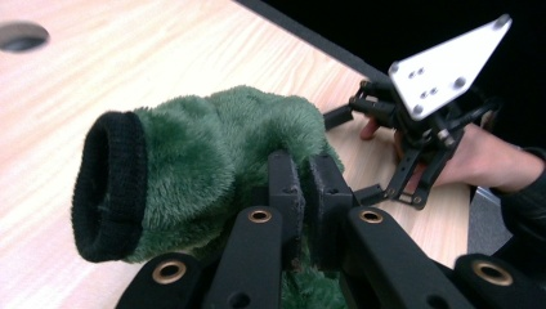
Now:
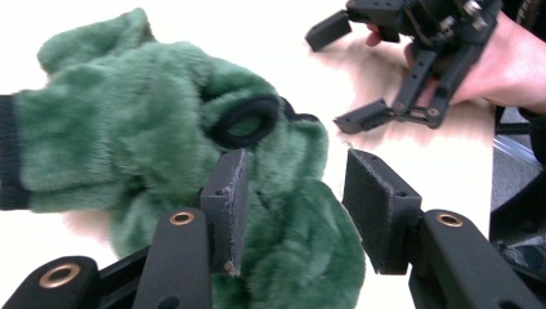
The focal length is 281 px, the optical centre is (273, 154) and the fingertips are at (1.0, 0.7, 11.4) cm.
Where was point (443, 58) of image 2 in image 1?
[426, 152]
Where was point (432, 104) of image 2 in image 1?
[416, 193]
